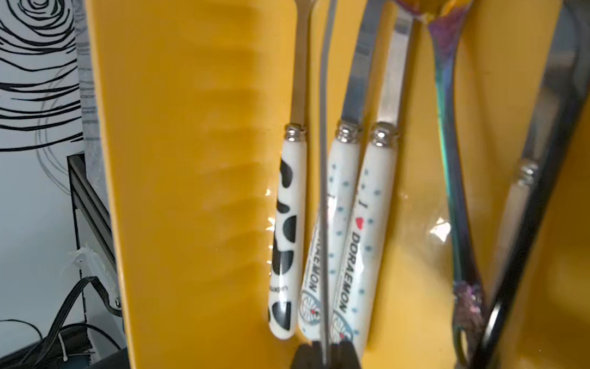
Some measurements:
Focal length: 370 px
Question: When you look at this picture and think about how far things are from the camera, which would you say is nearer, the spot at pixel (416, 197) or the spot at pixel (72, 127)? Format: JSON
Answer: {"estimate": "spot at pixel (416, 197)"}

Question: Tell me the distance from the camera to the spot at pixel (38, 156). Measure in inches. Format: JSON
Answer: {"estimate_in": 19.3}

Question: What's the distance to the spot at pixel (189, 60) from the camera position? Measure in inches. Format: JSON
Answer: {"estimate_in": 5.3}

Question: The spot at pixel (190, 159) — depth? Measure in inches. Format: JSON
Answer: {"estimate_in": 5.7}

